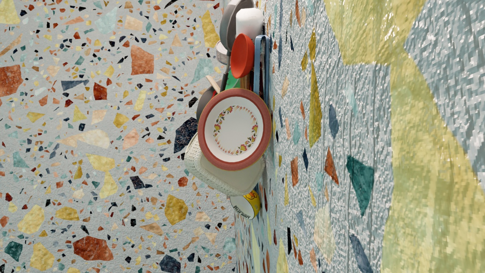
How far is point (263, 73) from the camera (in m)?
0.921
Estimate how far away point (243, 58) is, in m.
0.936
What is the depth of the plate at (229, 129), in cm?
95.8
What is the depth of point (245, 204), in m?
1.194
